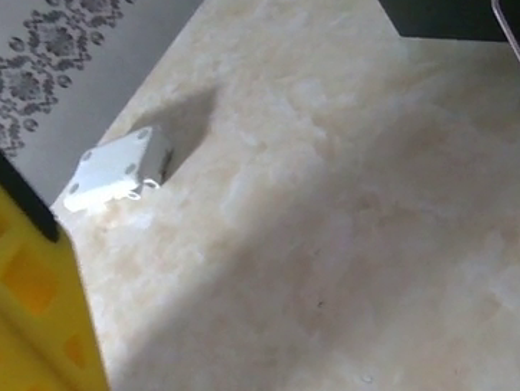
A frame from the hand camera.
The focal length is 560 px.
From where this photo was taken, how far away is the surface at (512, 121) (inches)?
12 inches
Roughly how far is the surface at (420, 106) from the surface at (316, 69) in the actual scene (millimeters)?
117 millimeters
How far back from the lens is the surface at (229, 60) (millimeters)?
546 millimeters
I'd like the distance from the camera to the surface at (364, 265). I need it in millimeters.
318 millimeters
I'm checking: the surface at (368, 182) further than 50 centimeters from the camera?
nope
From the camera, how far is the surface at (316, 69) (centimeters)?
45 centimeters
